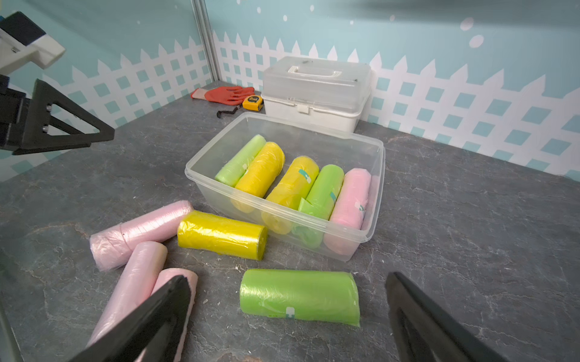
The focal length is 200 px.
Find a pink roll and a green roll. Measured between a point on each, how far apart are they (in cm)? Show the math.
Pink roll: at (113, 243), depth ≈ 29.5 cm
Green roll: at (299, 294), depth ≈ 24.4 cm
Offset across the image ≈ 26.9 cm
Depth offset = 29.5 - 24.4 = 5.1 cm
Straight-line distance = sqrt(offset across the image^2 + depth offset^2) = sqrt(26.9^2 + 5.1^2) = 27.4 cm
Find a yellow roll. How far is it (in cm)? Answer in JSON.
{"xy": [206, 231], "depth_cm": 30.2}
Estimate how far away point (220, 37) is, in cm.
77.6
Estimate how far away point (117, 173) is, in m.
0.464
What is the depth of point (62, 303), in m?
0.283
